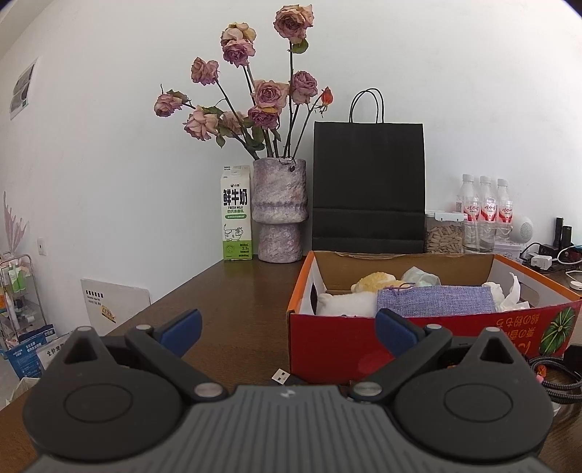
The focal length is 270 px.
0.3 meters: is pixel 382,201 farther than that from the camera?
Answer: Yes
